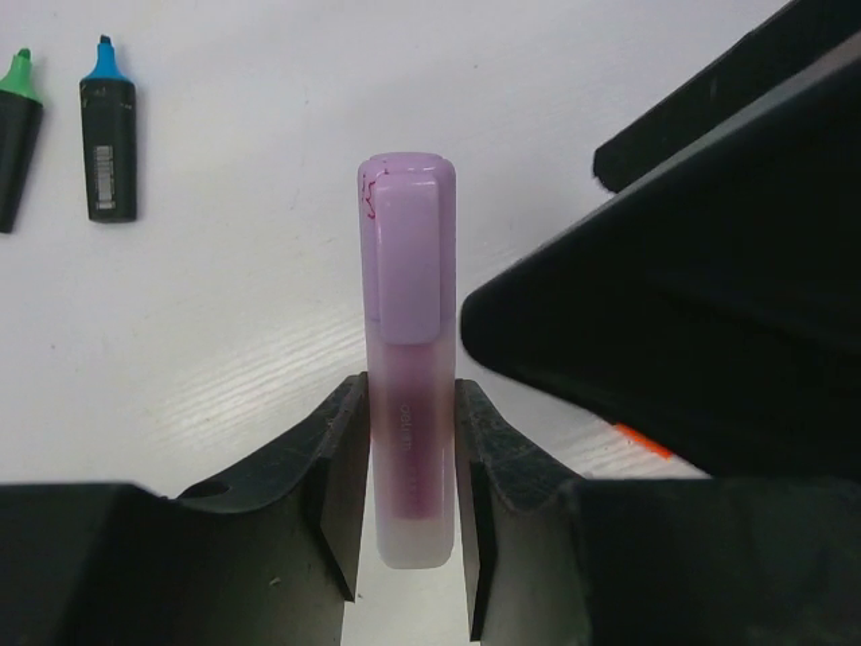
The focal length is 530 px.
Taking its longest dimension, the pastel purple pen at 406,405 measures about 0.12 m.
To fit around the pastel purple pen at 406,405, the fingers should spread 0.02 m.
